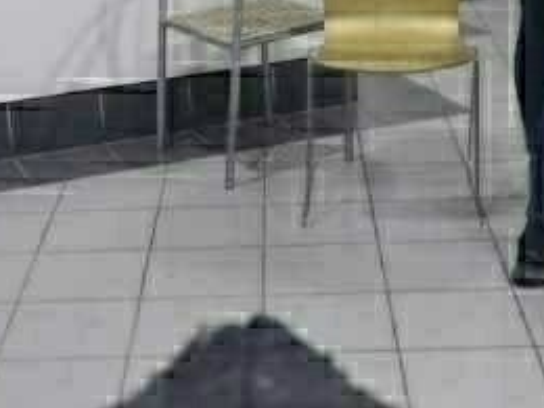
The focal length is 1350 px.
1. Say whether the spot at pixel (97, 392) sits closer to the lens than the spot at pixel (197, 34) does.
Yes.
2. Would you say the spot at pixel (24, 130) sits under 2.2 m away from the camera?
No.
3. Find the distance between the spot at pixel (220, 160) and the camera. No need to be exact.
The spot at pixel (220, 160) lies at roughly 3.6 m from the camera.
